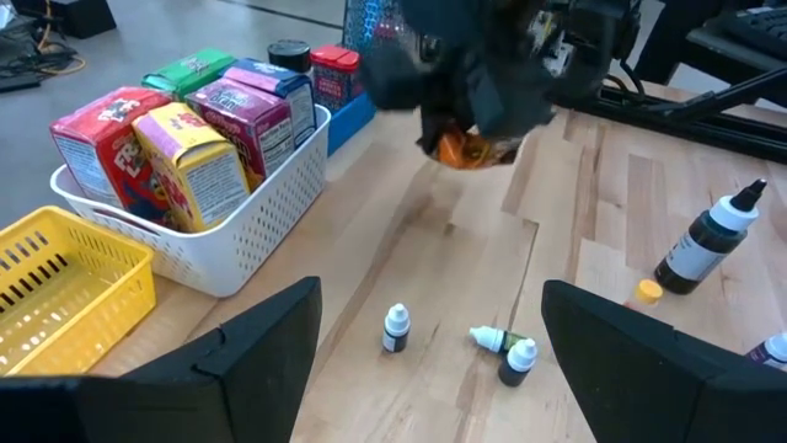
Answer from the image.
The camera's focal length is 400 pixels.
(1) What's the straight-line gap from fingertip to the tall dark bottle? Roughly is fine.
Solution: About 31 cm.
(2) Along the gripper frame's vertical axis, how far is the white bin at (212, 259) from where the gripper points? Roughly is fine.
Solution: You'd move 7 cm down.
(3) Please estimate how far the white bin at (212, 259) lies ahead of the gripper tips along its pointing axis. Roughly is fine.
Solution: 17 cm or so.
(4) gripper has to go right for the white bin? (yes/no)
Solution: No
